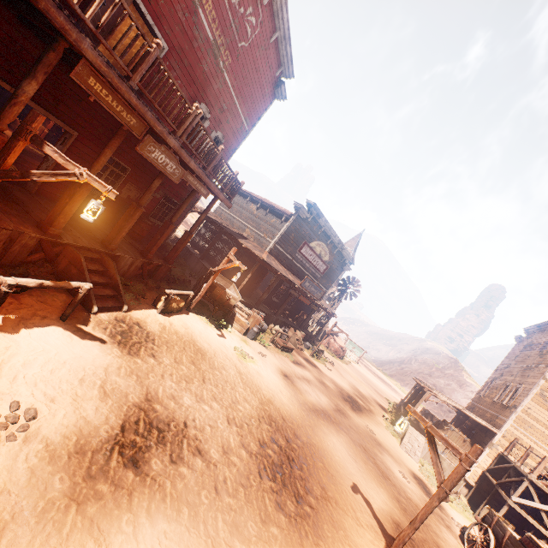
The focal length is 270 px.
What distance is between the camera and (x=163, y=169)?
7.80m

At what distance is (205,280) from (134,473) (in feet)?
34.2

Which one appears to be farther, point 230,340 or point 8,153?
point 230,340

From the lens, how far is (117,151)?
32.7 feet

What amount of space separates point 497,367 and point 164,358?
28.8 meters

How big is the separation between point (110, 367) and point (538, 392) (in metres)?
21.3

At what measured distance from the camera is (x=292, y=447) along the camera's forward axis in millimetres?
7828

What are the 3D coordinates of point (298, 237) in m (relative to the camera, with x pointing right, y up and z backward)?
(1.77, 2.64, -19.89)

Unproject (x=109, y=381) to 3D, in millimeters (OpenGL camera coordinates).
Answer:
(-3231, -2106, -5371)

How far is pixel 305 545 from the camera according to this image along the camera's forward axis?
512 centimetres

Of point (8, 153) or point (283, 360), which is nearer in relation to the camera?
point (8, 153)

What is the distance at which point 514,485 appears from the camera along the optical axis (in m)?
12.6

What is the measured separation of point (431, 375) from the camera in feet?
190

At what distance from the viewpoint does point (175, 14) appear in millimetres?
8617

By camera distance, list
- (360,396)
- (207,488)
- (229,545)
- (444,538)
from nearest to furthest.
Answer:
1. (229,545)
2. (207,488)
3. (444,538)
4. (360,396)

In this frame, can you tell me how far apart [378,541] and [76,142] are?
13947mm

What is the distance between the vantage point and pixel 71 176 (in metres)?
4.57

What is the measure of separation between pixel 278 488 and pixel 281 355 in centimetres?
966

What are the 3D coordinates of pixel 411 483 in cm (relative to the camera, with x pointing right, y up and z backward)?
(591, -901, -1179)

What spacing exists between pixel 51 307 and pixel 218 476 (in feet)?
16.6

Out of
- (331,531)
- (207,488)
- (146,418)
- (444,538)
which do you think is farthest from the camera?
(444,538)

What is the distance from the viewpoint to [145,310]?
9.09 metres

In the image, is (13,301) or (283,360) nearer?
(13,301)
